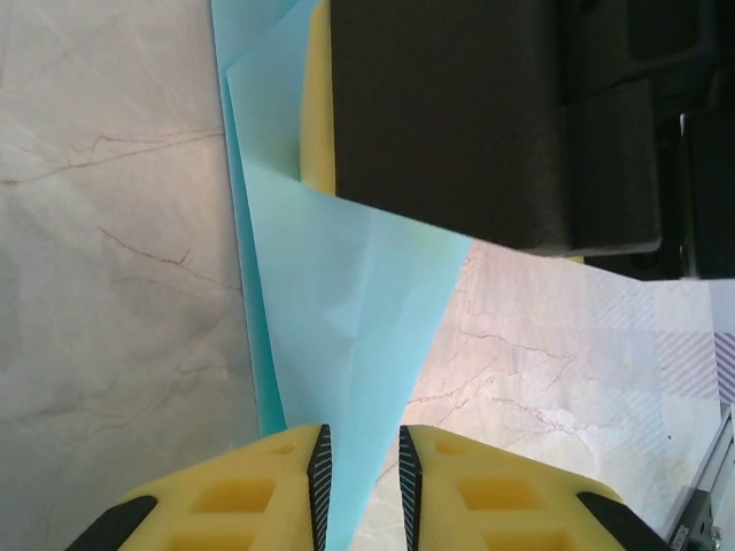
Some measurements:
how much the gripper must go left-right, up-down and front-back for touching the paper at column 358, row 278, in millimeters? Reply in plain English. I can touch the paper at column 358, row 278 with my fingertips by moving 1 millimeter to the left, 17 millimeters up and 45 millimeters forward.
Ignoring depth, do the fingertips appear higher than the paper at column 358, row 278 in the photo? No.
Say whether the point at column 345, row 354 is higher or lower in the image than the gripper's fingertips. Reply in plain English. In the image, the point at column 345, row 354 appears higher than the gripper's fingertips.
